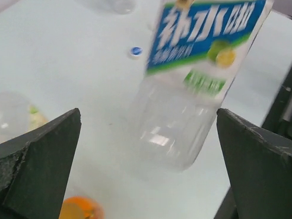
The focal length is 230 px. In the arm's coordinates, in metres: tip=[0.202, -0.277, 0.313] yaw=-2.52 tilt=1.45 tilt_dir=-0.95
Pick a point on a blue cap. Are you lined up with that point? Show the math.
Blue cap: pixel (135, 51)
Spot straight below the gripper: (148, 135)
Gap right in the picture ≈ -0.030 m
Gap up in the picture ≈ 0.298 m
Picture right, in the arm's axes = (cos(yaw), sin(yaw)) = (cos(-2.52), sin(-2.52)) = (-0.813, -0.582)
Picture up, in the arm's axes = (-sin(yaw), cos(yaw)) = (0.582, -0.813)
Move = gap right × picture right + gap up × picture up = -0.030 × (-0.813, -0.582) + 0.298 × (0.582, -0.813) = (0.198, -0.225) m
New position = tip + move = (0.202, -0.277) + (0.198, -0.225) = (0.400, -0.502) m
Distance to move = √(0.198² + (-0.225)²) = 0.300 m
Lined up (within 0.02 m)? 0.300 ≥ 0.02, so no
